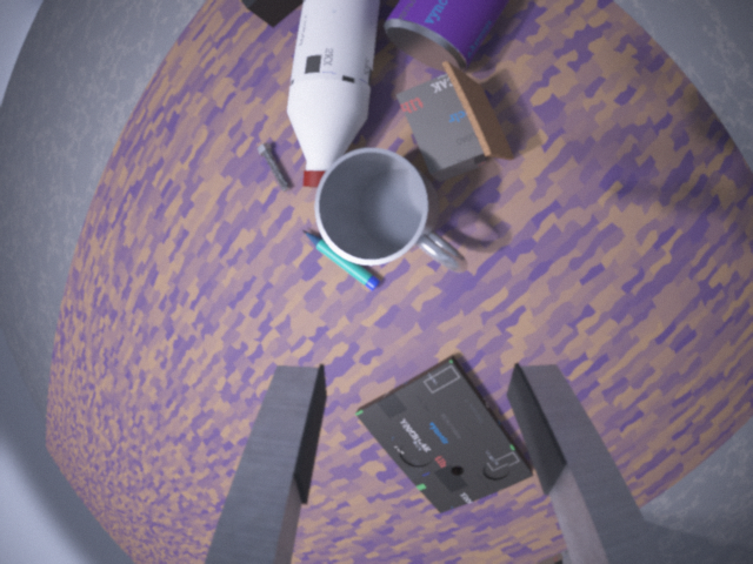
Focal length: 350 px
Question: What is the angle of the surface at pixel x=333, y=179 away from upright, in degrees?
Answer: Approximately 1 deg

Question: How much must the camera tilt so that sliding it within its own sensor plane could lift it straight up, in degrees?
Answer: Approximately 71 deg

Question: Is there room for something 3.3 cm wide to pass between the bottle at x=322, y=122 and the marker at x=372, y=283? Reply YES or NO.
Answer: YES

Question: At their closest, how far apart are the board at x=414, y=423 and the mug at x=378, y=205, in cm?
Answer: Approximately 8.8 cm

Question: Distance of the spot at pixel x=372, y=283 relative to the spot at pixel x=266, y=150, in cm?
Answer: Approximately 16.7 cm

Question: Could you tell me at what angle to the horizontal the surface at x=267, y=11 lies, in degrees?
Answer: Approximately 90 deg

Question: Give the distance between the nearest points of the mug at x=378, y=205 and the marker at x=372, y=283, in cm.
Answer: Approximately 2.4 cm

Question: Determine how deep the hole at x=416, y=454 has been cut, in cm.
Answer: Approximately 0.3 cm

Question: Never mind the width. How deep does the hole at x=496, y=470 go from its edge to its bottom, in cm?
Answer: Approximately 0.4 cm

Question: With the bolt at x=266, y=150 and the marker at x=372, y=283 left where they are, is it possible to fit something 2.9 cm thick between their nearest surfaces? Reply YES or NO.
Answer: YES

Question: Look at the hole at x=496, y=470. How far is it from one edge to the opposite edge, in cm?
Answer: Approximately 2.8 cm

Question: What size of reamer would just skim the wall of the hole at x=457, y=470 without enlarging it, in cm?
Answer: Approximately 1.4 cm

